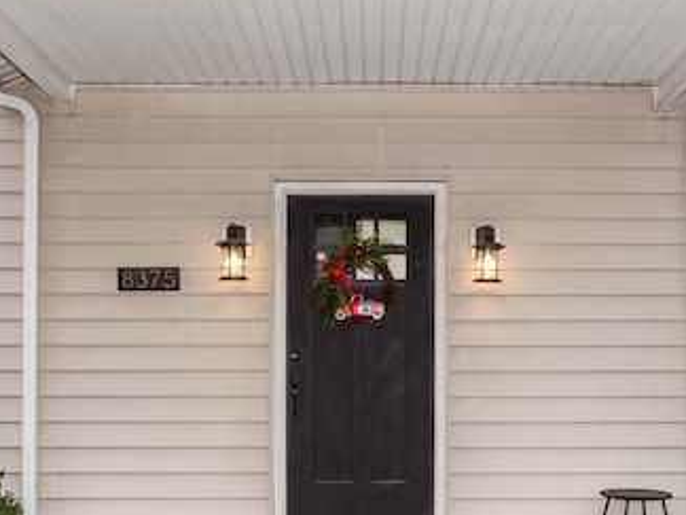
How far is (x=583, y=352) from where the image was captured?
6513 millimetres

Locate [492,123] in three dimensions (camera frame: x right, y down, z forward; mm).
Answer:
(823, -735, 6552)

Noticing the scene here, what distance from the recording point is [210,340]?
651cm

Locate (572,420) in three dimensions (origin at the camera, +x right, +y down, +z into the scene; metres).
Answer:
(1.25, 0.89, 6.49)

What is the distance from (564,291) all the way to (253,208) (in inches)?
69.6

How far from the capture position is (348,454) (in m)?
6.57

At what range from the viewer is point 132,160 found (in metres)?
6.54

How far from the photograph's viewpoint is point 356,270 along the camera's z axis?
6.59 metres

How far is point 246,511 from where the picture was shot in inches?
255

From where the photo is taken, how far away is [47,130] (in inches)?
257

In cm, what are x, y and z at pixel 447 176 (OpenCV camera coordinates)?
(58, -44, 654)

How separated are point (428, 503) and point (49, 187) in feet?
8.86

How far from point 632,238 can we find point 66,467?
3.31 meters

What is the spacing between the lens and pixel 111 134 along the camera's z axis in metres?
6.54

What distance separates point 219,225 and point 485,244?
4.78 ft

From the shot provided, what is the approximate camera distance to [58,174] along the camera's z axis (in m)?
6.53

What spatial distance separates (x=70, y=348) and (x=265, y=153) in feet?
4.91

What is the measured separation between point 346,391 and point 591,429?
1.36 metres
